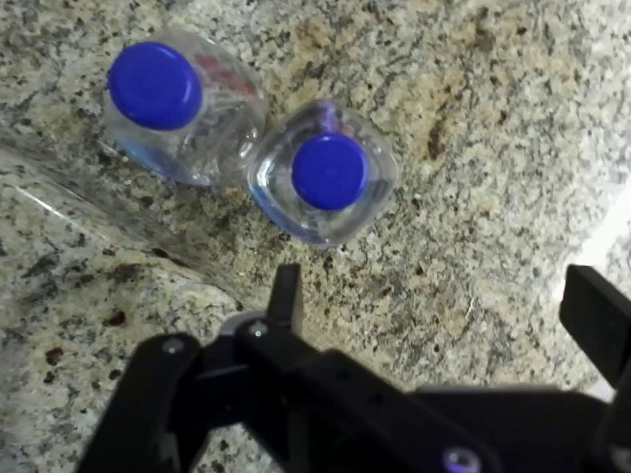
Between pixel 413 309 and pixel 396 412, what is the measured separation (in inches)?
11.80

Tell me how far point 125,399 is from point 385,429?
0.169ft

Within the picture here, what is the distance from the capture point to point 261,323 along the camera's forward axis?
0.12 metres

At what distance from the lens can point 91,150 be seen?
352 millimetres

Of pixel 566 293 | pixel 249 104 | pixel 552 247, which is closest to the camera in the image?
pixel 566 293

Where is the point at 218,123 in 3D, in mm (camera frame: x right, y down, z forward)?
(-42, -49, 213)

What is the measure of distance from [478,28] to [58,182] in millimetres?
298

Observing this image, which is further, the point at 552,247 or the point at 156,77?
the point at 552,247

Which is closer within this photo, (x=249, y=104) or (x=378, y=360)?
(x=249, y=104)

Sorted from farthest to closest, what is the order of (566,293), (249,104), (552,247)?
(552,247) > (249,104) > (566,293)

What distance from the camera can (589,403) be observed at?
3.58 inches

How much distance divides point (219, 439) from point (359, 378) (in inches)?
7.39

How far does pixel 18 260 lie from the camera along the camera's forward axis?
24.3 cm

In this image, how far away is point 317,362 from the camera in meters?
0.10

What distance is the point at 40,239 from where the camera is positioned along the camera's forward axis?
0.794ft

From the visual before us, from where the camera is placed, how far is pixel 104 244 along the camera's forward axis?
9.60 inches

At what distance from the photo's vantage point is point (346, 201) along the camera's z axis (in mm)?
180

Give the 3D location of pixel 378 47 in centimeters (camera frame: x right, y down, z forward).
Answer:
(4.6, -13.8, 35.0)

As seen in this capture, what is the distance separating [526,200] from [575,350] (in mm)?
130

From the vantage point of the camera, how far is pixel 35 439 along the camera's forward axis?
25.3cm

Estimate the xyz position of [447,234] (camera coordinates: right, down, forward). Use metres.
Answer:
(0.102, -0.001, 0.366)

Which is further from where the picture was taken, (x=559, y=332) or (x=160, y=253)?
(x=559, y=332)

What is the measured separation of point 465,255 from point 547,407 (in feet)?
0.95
